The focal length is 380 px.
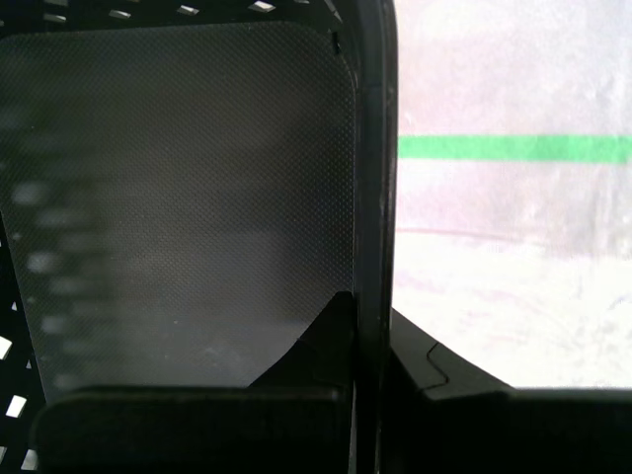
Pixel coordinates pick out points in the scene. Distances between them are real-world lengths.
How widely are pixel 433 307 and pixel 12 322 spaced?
0.878 feet

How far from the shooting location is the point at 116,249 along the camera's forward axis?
146 millimetres

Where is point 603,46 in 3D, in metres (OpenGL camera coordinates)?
(0.200, 0.137, -0.269)

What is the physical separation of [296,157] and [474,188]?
0.703ft

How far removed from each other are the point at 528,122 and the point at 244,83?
24.4 centimetres

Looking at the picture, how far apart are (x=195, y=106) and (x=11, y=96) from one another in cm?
7.3

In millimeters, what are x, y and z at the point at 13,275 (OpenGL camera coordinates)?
(-128, -15, -156)

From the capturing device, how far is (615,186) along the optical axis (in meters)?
0.265

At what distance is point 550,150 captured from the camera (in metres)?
0.280

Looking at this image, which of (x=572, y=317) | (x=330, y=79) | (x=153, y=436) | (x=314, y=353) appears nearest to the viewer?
(x=153, y=436)

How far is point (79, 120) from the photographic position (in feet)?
0.457

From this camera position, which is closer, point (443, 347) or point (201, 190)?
point (443, 347)

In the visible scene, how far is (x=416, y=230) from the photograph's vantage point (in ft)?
1.038

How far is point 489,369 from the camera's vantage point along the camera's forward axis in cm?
29.3

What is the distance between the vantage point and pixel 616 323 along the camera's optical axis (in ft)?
0.865

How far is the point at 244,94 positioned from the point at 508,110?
0.789 ft

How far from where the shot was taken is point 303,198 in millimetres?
131

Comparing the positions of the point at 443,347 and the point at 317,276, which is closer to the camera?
the point at 443,347

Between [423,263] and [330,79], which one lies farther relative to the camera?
[423,263]

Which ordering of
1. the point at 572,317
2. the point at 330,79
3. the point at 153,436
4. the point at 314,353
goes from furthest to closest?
1. the point at 572,317
2. the point at 330,79
3. the point at 314,353
4. the point at 153,436

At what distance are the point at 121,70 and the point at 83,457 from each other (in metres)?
0.135

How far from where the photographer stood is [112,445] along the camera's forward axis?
3.5 cm

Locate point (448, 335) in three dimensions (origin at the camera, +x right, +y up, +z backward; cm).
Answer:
(10.1, -7.7, -30.5)
